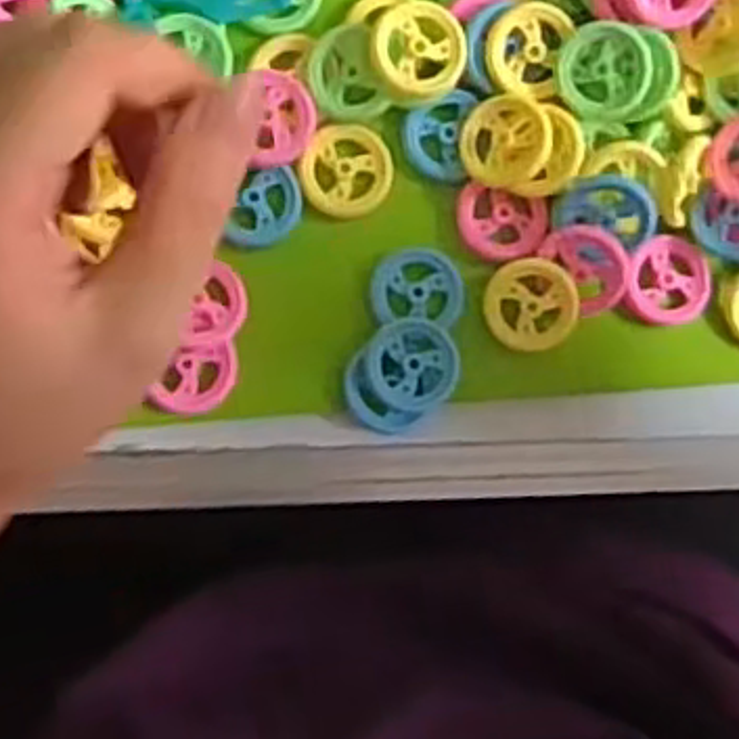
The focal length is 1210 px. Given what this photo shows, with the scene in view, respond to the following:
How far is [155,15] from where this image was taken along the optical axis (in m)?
0.374

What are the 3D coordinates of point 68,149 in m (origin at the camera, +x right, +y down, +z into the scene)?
(-0.064, -0.047, 0.260)

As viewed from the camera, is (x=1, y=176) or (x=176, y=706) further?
(x=176, y=706)

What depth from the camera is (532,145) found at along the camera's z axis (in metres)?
0.376

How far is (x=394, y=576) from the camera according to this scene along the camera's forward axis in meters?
0.488

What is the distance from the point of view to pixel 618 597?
1.657ft

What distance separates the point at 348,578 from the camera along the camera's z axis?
1.593 feet

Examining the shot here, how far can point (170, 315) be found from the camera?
0.276 meters

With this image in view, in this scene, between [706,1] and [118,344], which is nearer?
[118,344]

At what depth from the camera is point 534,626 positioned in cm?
46.6

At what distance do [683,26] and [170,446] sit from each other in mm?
207

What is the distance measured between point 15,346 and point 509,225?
0.177 m

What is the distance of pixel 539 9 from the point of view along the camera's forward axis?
0.378 m

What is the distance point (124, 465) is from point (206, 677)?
81 millimetres

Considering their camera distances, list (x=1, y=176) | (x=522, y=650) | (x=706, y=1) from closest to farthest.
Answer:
(x=1, y=176)
(x=706, y=1)
(x=522, y=650)

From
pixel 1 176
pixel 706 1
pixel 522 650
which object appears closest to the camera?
pixel 1 176

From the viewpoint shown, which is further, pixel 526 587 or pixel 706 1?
pixel 526 587

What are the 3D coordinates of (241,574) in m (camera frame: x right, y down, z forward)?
(-0.050, 0.081, 0.479)

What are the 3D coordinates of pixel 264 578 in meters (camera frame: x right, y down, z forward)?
(-0.041, 0.083, 0.481)

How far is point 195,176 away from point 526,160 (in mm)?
141

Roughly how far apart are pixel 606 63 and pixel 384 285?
98 mm

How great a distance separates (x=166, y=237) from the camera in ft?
0.879

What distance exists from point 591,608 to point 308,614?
0.394ft
